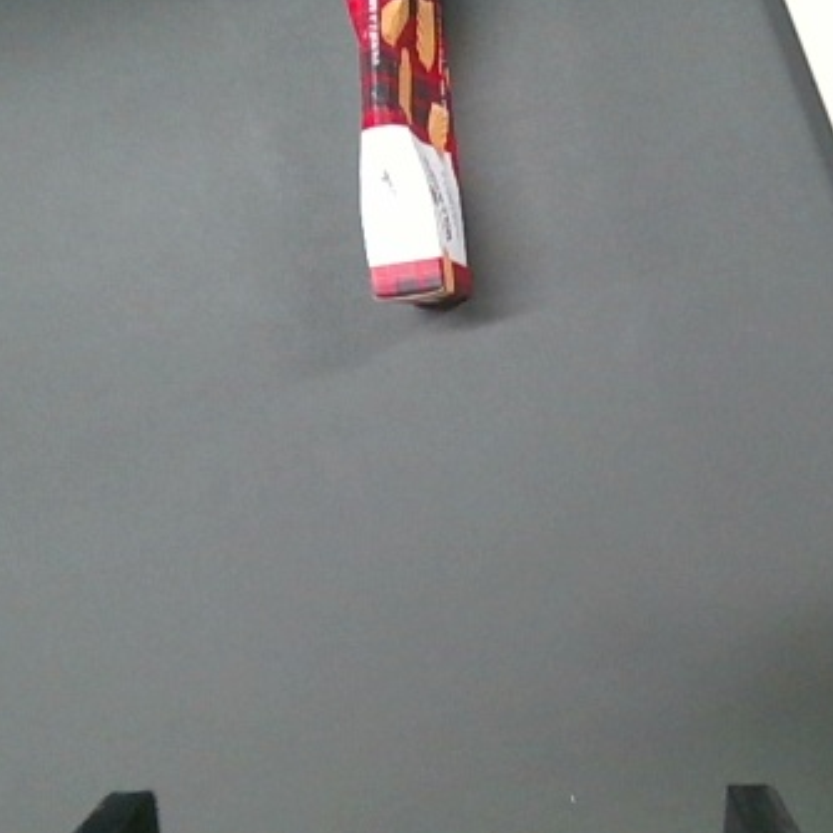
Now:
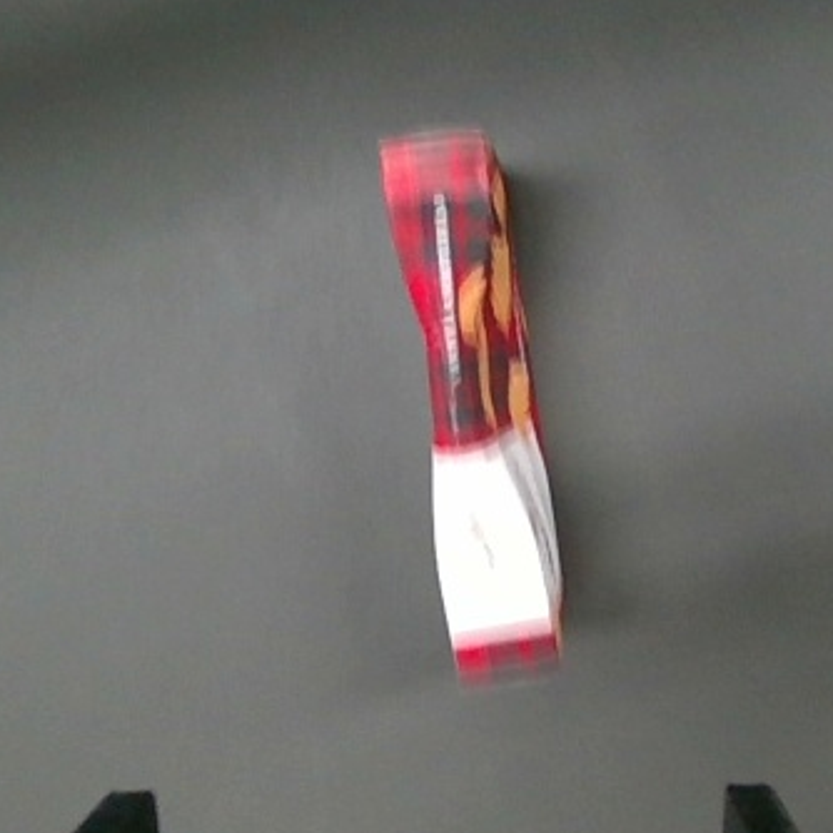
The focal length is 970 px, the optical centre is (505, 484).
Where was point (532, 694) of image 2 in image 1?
[443, 365]
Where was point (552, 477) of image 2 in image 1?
[463, 194]
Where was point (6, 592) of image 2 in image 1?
[54, 272]
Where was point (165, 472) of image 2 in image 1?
[177, 183]
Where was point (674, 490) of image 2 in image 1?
[555, 208]
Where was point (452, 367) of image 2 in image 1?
[374, 62]
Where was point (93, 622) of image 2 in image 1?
[118, 298]
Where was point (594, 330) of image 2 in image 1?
[499, 82]
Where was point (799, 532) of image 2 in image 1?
[648, 244]
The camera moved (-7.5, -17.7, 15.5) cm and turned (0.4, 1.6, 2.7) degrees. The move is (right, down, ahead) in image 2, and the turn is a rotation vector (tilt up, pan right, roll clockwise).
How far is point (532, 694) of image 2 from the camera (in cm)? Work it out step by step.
In image 1: (443, 365)
Lens distortion: small
Corrected for the turn = (443, 365) rotated by (-0.4, -1.6, -2.7) degrees = (410, 375)
Parallax in y = 375 - 694 = -319 px
Pixels from centre = 375 - 484 = -109 px
Depth = (focal length · move down - pixels from centre · move ahead) / parallax = (970 · (-17.7) - (-109) · 15.5) / (-319) = (-17169 - (-1689.5)) / (-319) = -15479.5 / (-319) = 48.5 cm
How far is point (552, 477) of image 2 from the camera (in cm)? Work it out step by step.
In image 1: (463, 194)
Lens distortion: small
Corrected for the turn = (463, 194) rotated by (-0.4, -1.6, -2.7) degrees = (422, 204)
Parallax in y = 204 - 477 = -273 px
Pixels from centre = 204 - 484 = -280 px
Depth = (focal length · move down - pixels from centre · move ahead) / parallax = (970 · (-17.7) - (-280) · 15.5) / (-273) = (-17169 - (-4340)) / (-273) = -12829 / (-273) = 47.0 cm
